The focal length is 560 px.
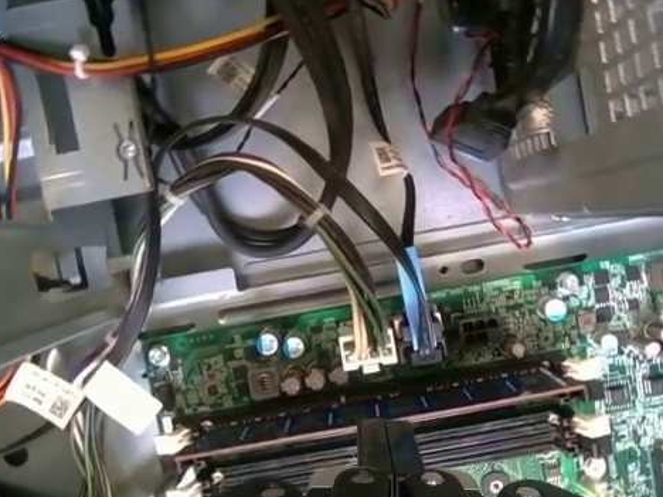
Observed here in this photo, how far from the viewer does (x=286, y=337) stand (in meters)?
0.207

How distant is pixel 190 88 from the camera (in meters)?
0.218

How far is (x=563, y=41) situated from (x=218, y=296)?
5.89 inches

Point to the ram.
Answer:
(316, 414)

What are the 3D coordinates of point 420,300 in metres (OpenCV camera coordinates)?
(0.030, 0.018, 0.189)

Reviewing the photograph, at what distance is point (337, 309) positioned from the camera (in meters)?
0.212

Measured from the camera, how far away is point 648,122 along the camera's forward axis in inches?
4.26

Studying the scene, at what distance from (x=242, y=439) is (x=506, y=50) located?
0.151m

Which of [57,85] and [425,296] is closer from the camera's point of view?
[57,85]

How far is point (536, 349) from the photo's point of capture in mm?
209

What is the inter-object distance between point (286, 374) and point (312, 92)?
10.8 cm

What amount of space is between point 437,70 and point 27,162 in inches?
6.21

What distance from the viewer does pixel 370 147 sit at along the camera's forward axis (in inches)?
8.59

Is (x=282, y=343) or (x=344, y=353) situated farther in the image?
(x=282, y=343)

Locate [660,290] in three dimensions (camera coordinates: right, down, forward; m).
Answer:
(0.125, 0.016, 0.206)

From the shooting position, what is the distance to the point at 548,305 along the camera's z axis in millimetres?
200

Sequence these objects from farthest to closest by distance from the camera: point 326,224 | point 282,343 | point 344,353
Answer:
point 282,343, point 344,353, point 326,224

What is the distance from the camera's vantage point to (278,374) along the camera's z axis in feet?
0.688
